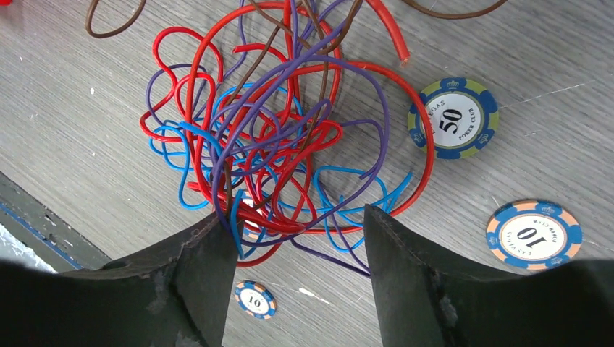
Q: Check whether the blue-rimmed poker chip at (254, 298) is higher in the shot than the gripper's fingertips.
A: no
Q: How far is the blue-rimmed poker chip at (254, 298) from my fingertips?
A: 15.5 cm
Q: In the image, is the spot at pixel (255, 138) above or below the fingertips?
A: above
